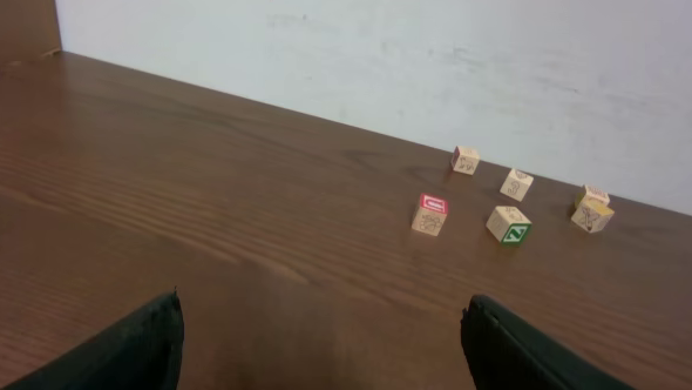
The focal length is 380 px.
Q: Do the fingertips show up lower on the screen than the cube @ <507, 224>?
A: yes
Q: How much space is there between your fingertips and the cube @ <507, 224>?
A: 381 millimeters
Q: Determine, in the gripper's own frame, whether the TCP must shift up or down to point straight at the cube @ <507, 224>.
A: down
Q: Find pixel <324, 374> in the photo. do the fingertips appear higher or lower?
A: higher
